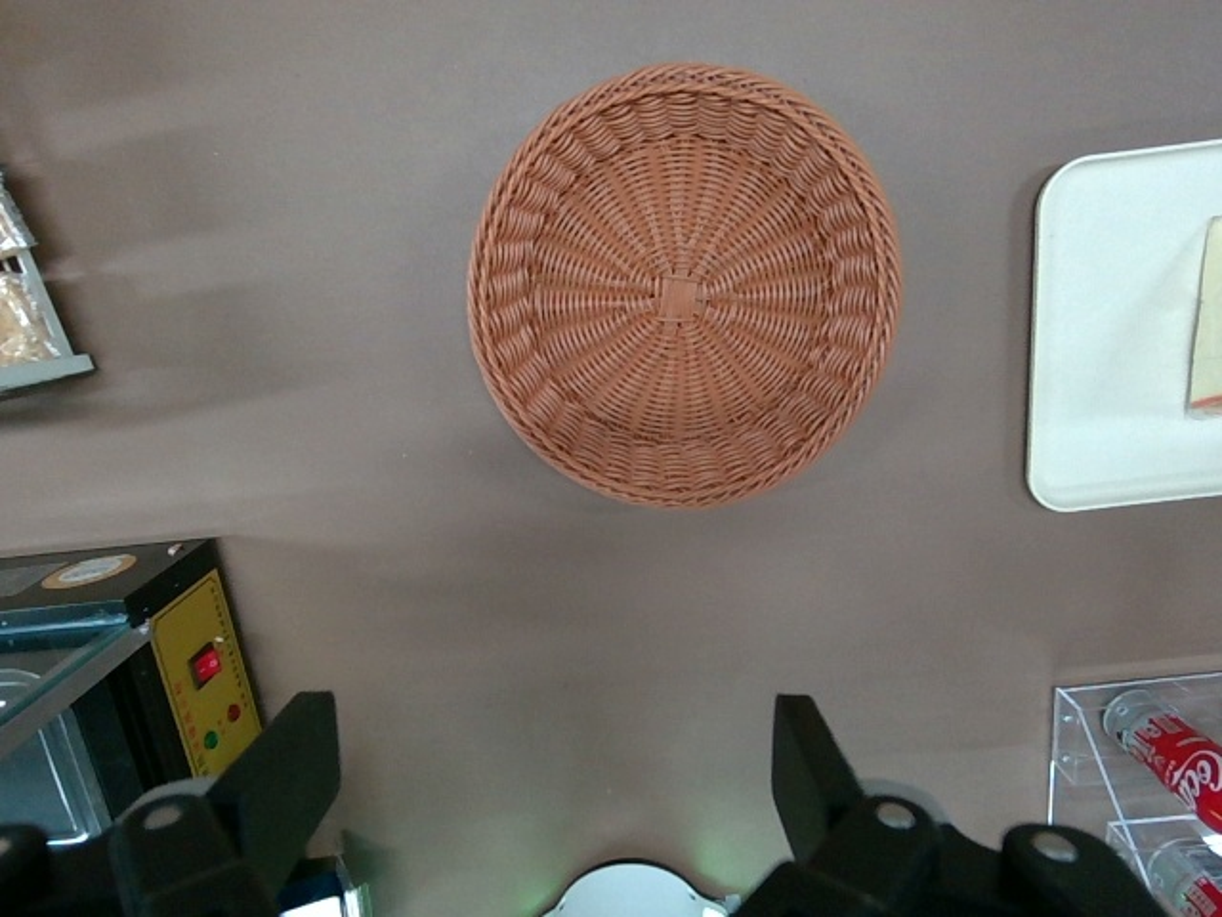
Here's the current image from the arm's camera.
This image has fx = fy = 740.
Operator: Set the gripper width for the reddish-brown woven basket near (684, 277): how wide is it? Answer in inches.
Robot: ~11.3 in
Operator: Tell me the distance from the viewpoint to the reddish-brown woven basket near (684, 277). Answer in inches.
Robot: ~21.1 in
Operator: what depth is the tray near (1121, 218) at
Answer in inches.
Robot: ~21.0 in
